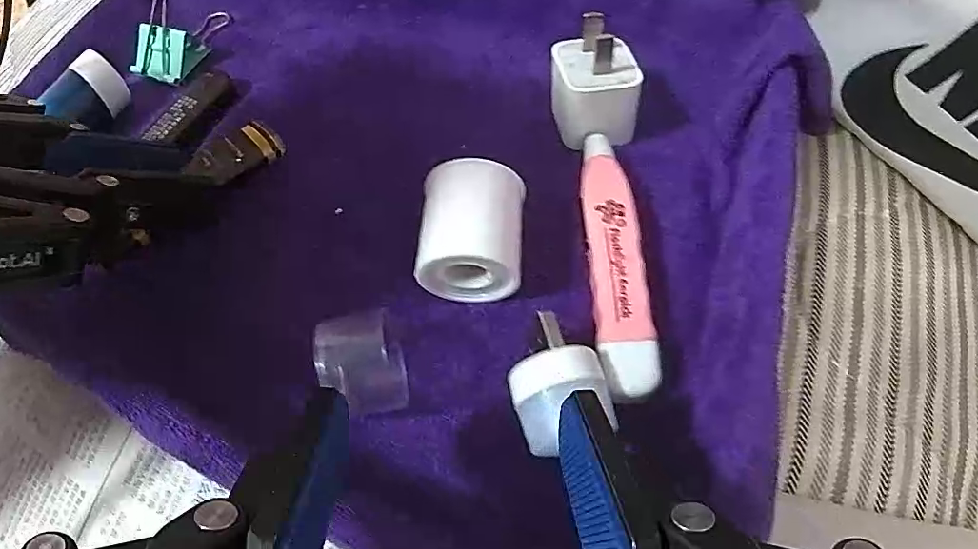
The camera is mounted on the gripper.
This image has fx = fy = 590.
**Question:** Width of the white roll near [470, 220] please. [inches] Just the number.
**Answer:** 1.1

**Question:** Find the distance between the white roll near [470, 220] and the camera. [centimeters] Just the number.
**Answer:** 15.3

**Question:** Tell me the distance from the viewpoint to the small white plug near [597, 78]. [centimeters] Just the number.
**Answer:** 17.6

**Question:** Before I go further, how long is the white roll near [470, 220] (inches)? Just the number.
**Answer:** 1.6

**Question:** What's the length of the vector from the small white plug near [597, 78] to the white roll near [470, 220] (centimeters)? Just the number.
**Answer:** 6.7

